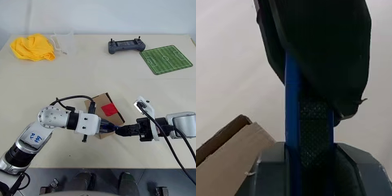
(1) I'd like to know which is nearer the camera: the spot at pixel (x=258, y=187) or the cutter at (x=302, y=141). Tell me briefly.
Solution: The spot at pixel (x=258, y=187) is nearer.
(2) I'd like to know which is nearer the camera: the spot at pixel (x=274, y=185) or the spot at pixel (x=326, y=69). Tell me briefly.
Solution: The spot at pixel (x=274, y=185) is nearer.
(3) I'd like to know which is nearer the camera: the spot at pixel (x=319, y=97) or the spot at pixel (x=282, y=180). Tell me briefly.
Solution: The spot at pixel (x=282, y=180) is nearer.
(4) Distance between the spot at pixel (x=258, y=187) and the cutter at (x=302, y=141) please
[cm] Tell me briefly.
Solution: Roughly 2.8 centimeters.
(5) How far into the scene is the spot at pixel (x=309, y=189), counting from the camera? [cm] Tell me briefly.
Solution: Roughly 9.0 centimeters from the viewpoint.
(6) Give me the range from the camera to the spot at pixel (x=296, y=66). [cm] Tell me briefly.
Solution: The camera is 10.4 centimeters from the spot at pixel (x=296, y=66).
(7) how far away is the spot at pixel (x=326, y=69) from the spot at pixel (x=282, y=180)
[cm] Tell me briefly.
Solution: Straight line: 4.3 centimeters.
